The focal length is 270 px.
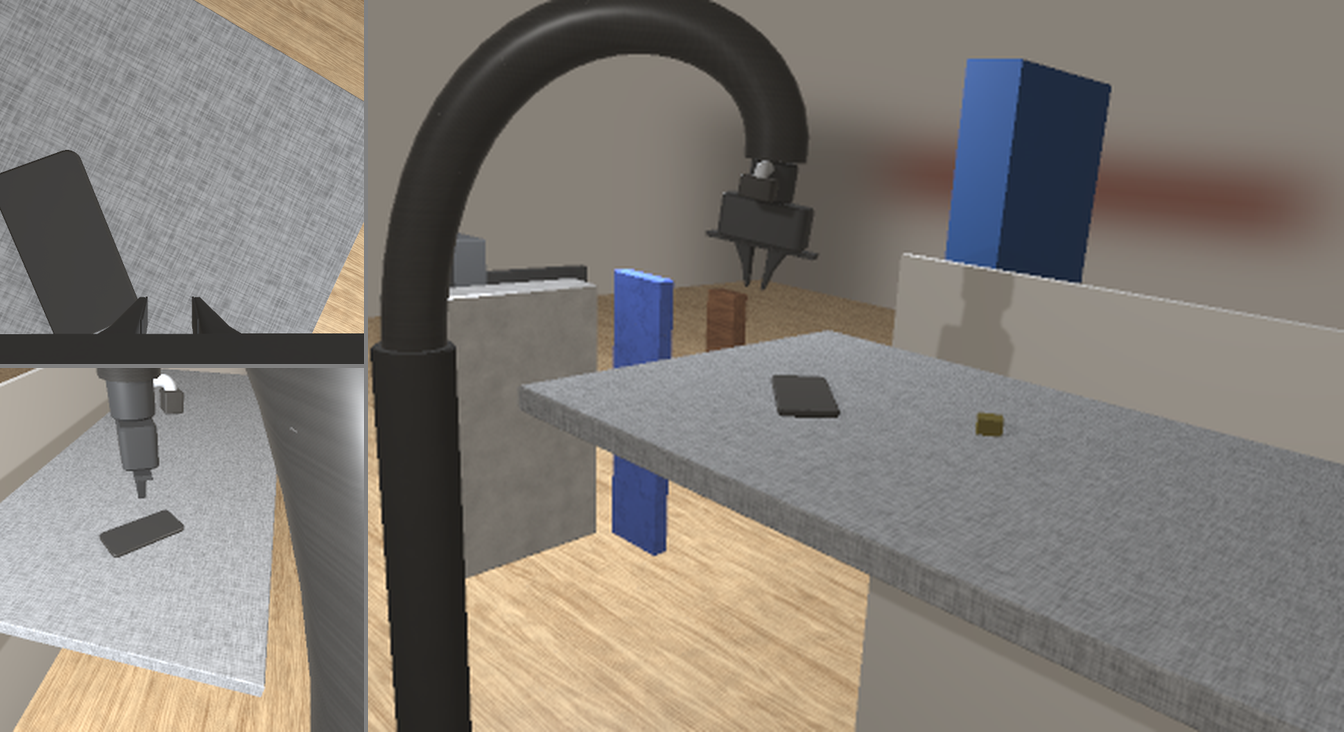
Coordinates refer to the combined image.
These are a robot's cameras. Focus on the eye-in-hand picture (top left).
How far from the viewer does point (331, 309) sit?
123.3 centimetres

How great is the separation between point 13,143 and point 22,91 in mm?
41

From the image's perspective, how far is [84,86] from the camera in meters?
0.219

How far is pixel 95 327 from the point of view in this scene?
0.676 feet

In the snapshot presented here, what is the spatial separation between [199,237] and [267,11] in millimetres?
1311

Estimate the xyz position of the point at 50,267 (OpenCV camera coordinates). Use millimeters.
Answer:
(-101, 65, 202)

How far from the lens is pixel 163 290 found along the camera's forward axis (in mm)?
223

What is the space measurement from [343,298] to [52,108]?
4.762 feet

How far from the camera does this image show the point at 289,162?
24.4 centimetres

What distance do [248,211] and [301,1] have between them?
137.8cm

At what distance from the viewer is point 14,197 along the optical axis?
20.0 cm

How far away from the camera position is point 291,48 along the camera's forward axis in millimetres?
1238

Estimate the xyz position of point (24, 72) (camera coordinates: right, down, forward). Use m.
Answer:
(-0.122, -0.085, 0.212)

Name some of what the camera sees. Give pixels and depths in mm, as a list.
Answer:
- phone (64, 243): 205 mm

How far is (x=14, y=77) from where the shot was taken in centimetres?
21.1

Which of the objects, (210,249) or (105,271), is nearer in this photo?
(105,271)
